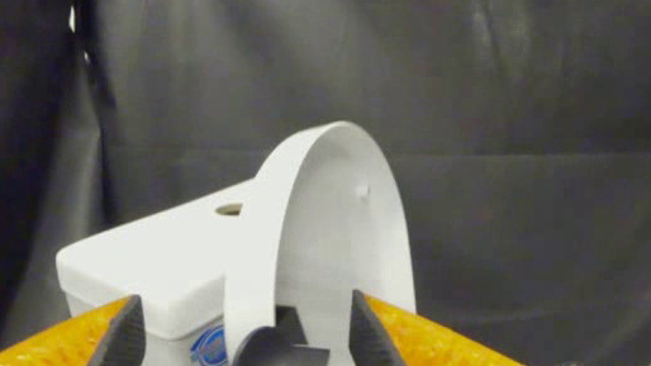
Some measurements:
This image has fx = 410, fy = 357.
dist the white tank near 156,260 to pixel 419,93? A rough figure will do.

My estimate is 0.52 m.

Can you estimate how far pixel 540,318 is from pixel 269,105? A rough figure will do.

0.71 m

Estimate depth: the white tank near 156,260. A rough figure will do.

0.25 m, roughly.

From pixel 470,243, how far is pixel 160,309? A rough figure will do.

Best guess: 0.59 m.

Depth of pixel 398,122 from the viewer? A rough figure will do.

Somewhere near 0.65 m.

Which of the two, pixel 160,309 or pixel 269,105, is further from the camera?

Pixel 269,105 is further.

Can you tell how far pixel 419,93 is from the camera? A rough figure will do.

0.64 m from the camera.

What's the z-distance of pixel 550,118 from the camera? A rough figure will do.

It's about 0.63 m away.

